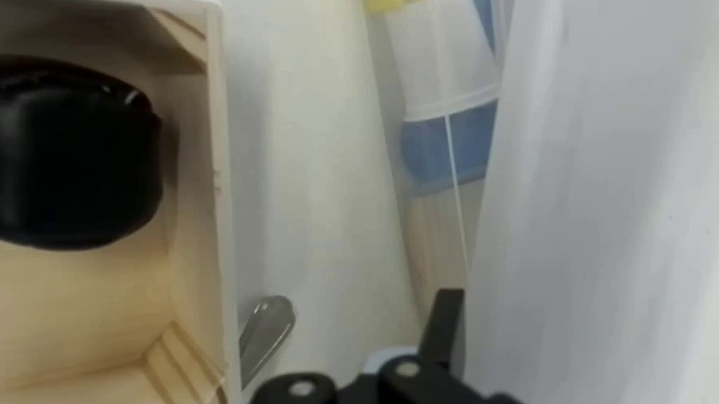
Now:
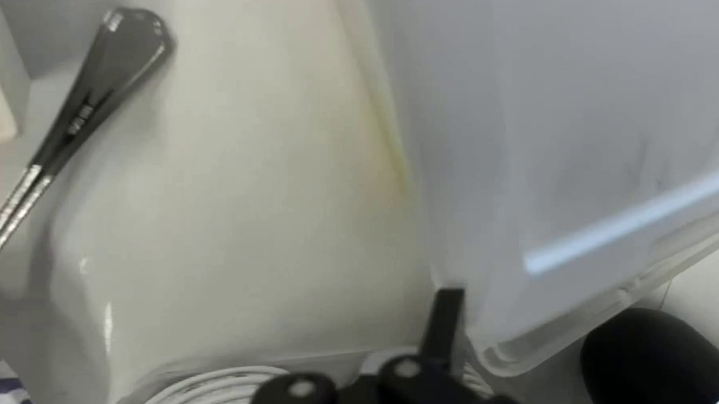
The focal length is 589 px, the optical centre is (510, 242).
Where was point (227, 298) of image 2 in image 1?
out of view
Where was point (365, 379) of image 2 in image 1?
on the gripper
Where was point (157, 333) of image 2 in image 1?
out of view
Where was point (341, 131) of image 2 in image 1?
hidden
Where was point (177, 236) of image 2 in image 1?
out of view
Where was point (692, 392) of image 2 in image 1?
out of view
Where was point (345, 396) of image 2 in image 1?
on the gripper
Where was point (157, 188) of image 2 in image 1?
out of view
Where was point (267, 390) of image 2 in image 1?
on the gripper
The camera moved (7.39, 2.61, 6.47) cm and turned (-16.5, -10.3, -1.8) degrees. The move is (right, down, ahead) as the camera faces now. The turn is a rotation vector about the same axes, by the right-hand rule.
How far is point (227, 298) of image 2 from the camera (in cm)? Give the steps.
Match in image 1: out of view, so can't triangulate
Depth: about 26.7 cm
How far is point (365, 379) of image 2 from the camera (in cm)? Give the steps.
Match in image 1: it moves with the camera, so can't triangulate
Depth: about 12.0 cm
